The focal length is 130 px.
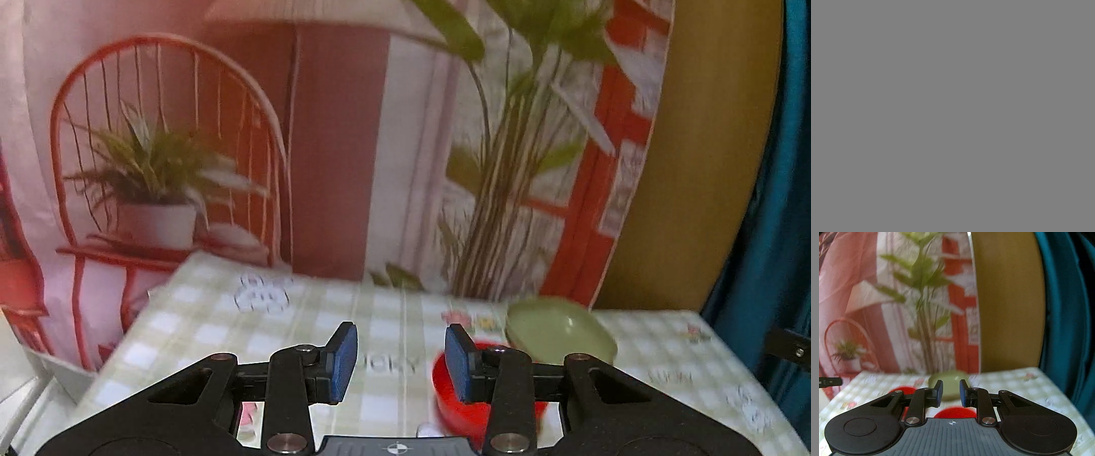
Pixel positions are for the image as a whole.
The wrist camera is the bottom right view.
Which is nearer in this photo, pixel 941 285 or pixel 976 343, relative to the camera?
pixel 941 285

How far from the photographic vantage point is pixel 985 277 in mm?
451

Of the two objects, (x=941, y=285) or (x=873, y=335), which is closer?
(x=941, y=285)

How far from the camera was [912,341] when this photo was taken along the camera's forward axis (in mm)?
561

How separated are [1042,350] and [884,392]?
2.416 feet

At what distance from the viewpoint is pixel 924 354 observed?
0.586 m

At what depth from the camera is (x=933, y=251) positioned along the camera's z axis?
1.283ft

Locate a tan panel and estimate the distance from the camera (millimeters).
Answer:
[1008,309], 491 millimeters

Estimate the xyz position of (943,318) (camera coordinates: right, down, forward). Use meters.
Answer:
(-0.027, -0.134, 0.507)

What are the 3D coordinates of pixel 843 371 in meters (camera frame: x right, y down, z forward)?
(-0.724, 0.132, 0.647)

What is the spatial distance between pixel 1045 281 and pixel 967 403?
63.2cm

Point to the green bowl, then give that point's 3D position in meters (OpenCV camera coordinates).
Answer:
(948,382), at (-0.007, 0.121, 0.507)

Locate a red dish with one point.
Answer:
[955, 412]

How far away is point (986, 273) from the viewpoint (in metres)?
0.444

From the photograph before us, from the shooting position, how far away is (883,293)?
457mm

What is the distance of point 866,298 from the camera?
18.10 inches

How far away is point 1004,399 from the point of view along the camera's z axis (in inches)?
2.92

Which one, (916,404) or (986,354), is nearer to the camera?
(916,404)

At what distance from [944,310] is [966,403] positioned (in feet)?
1.478

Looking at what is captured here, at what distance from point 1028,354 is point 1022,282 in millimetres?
331
